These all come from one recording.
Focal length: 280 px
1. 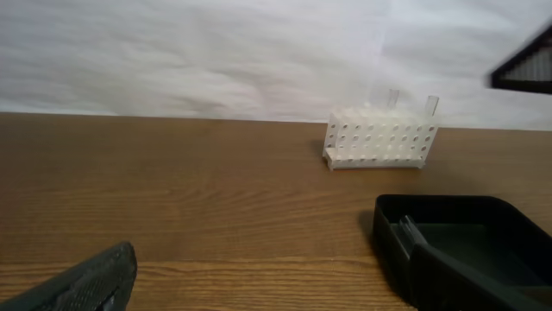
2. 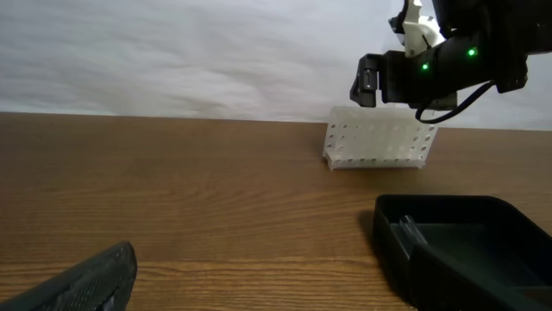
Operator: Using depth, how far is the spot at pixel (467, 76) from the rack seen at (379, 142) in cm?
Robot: 20.1 centimetres
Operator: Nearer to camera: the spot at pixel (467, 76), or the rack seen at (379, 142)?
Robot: the spot at pixel (467, 76)
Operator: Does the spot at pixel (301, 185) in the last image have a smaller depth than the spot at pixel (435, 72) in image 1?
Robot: yes
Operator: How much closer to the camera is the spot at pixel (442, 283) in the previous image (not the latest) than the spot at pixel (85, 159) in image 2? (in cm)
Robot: 37.7 centimetres
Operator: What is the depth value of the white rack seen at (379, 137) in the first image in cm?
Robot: 46.1 centimetres
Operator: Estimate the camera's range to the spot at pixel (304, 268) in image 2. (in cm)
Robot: 30.2 centimetres
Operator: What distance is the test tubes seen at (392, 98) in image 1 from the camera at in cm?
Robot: 63.6 centimetres
